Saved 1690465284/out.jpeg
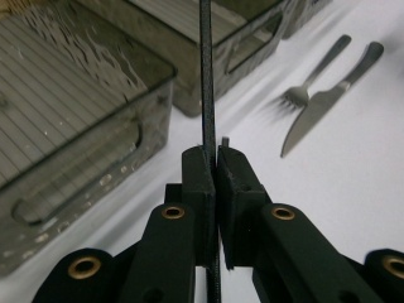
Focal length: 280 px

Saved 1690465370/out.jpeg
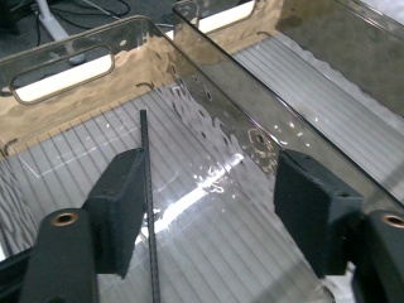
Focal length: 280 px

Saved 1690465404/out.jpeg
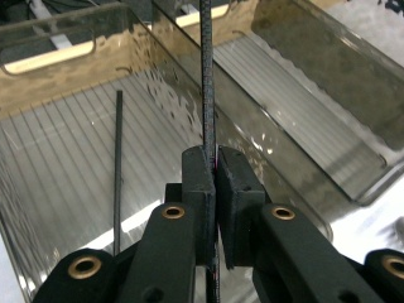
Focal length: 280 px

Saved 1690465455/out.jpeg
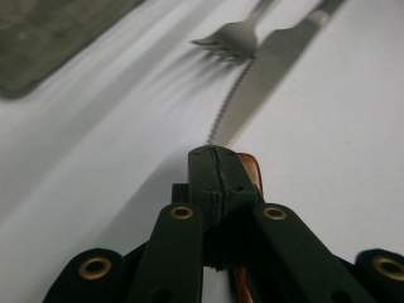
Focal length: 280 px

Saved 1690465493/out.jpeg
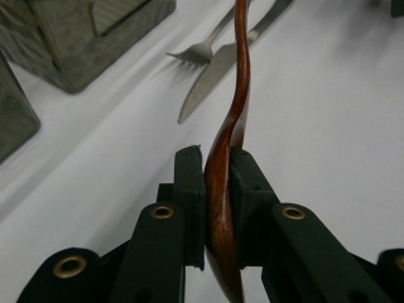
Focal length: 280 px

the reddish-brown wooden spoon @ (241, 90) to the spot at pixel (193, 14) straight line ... 19.6 centimeters.
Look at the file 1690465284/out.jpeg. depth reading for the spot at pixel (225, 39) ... 19.4 centimeters.
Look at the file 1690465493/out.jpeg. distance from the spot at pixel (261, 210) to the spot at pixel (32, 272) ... 14.0 centimeters.
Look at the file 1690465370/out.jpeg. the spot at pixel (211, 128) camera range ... 22.5 centimeters.
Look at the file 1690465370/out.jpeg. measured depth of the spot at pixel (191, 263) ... 19.9 centimeters.
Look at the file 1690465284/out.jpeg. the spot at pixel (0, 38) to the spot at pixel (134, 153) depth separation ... 7.5 centimeters.
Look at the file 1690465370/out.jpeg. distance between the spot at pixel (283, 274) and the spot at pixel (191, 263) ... 6.8 centimeters.
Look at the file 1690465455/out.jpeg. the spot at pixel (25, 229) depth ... 9.5 centimeters.
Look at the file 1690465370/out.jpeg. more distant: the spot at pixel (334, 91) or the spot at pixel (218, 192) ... The spot at pixel (334, 91).
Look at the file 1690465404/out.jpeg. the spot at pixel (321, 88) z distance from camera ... 34.1 centimeters.
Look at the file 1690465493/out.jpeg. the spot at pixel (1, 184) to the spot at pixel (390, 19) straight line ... 40.5 centimeters.
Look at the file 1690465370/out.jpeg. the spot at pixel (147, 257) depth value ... 19.7 centimeters.
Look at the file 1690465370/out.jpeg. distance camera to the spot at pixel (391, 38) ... 26.1 centimeters.
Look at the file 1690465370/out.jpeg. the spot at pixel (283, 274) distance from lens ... 20.3 centimeters.
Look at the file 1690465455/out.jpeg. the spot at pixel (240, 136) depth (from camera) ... 12.9 centimeters.
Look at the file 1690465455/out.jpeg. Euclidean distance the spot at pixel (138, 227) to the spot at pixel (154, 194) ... 1.5 centimeters.
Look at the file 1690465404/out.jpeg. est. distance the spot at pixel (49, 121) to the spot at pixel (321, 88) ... 30.7 centimeters.
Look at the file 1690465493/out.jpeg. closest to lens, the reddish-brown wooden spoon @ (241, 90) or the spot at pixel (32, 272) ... The reddish-brown wooden spoon @ (241, 90).
